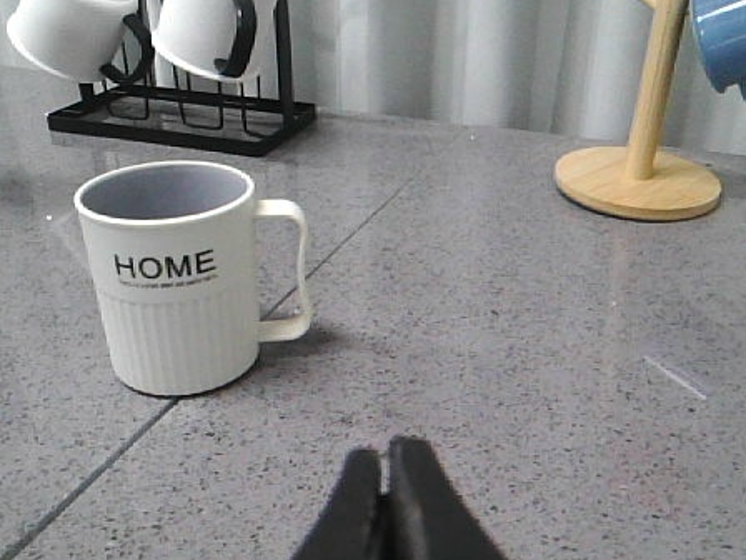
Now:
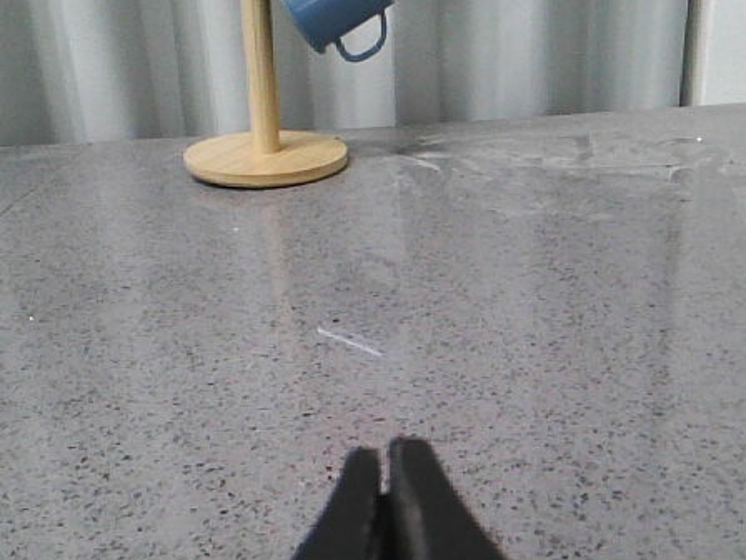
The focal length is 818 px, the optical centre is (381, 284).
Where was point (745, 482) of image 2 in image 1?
out of view
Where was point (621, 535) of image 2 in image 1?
out of view
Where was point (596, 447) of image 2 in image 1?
out of view
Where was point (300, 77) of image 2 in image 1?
[684, 91]
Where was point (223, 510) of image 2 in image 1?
out of view
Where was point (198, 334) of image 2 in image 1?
[558, 387]
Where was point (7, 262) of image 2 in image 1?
[396, 256]
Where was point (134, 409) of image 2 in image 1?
[500, 456]
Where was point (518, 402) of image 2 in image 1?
out of view
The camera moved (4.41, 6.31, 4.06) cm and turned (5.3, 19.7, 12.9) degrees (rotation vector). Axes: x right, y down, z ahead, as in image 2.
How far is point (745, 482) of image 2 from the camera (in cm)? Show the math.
Same point in image 1: out of view, so can't triangulate
Depth ≈ 26.3 cm
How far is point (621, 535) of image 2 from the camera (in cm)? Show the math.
Same point in image 1: out of view, so can't triangulate
Depth ≈ 24.3 cm
